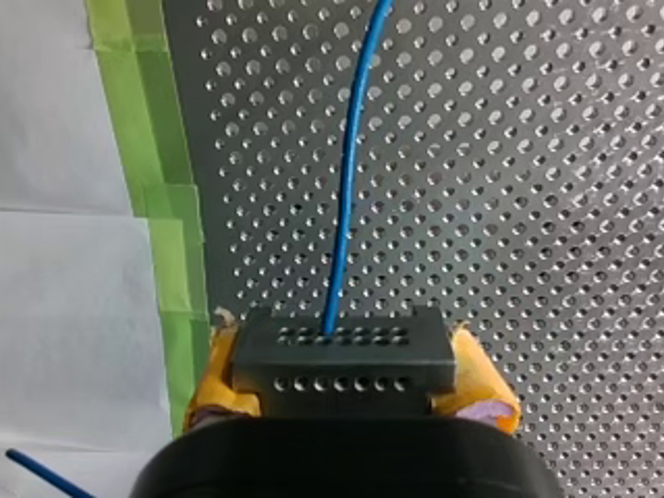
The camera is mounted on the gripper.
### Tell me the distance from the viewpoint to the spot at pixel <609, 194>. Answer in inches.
17.3 inches

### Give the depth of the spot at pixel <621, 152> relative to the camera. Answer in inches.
16.7 inches

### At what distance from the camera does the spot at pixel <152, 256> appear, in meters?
0.485 meters

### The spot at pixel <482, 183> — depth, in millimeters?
439 millimeters

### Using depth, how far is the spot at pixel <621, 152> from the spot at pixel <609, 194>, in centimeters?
3.1 centimeters

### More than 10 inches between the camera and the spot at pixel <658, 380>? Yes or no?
yes

